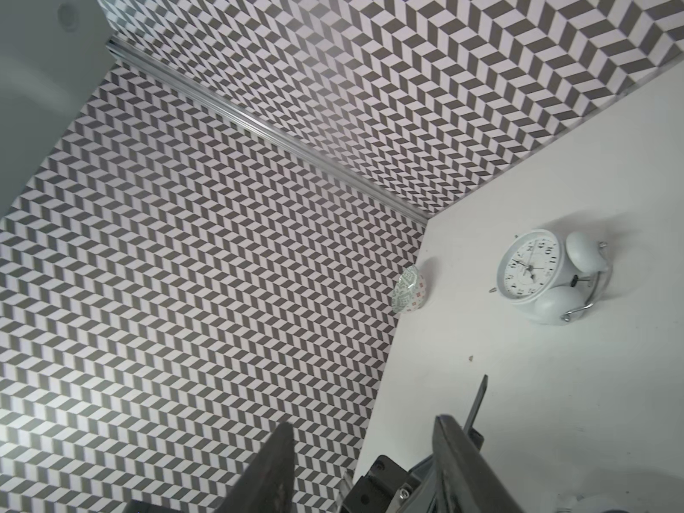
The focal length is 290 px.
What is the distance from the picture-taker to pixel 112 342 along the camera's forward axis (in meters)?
0.61

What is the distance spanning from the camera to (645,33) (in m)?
0.35

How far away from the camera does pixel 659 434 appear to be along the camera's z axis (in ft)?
0.74

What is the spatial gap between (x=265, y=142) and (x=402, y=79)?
1.347 ft

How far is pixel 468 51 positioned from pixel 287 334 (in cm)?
64.4

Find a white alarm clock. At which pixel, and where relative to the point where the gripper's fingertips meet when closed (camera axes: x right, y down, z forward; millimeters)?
[531,270], offset (237, -37, 265)

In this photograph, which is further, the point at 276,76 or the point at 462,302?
the point at 276,76

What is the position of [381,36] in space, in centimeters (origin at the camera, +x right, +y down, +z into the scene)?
(6.6, -33.3, 48.1)

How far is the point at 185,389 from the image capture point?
632 mm

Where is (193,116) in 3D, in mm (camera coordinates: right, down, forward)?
(-379, -331, 748)

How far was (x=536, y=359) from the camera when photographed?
13.69 inches

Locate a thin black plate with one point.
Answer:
(479, 395)

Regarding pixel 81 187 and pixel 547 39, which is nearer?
pixel 547 39

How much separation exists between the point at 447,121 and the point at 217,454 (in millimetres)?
820

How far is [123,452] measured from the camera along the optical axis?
22.80 inches

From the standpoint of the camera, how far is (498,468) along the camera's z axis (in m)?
0.33

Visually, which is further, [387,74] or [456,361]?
[387,74]

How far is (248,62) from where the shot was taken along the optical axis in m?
0.64

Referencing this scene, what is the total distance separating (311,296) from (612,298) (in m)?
0.59
